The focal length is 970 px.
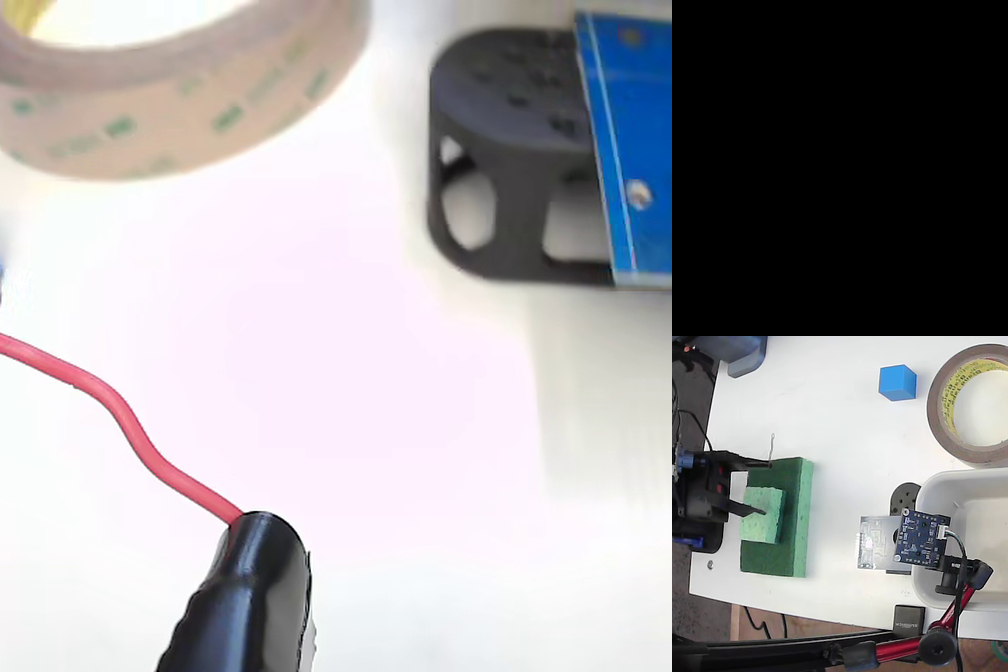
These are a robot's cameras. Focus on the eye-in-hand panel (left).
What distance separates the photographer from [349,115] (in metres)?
0.413

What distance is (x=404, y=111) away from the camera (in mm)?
413

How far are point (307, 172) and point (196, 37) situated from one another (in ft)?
0.245

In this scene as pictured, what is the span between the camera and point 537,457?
0.321 metres

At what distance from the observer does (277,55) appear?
1.236 feet

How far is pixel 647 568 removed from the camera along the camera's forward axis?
29.6 cm

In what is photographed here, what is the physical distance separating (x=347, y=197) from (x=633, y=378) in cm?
13.5

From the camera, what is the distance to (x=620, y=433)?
0.324 m

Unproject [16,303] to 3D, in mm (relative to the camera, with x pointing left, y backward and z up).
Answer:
(128, -366, 13)

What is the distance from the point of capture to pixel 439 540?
1.006 ft

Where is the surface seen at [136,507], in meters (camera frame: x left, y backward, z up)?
(0.068, -0.317, -0.058)

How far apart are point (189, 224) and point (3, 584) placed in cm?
16.3

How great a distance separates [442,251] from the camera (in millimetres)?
370

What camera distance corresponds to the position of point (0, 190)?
401mm

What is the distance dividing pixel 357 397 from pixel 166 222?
0.112 m

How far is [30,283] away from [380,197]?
0.146 metres

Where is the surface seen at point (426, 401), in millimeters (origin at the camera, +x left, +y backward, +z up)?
(-31, -335, -23)

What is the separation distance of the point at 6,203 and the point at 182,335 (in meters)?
0.114
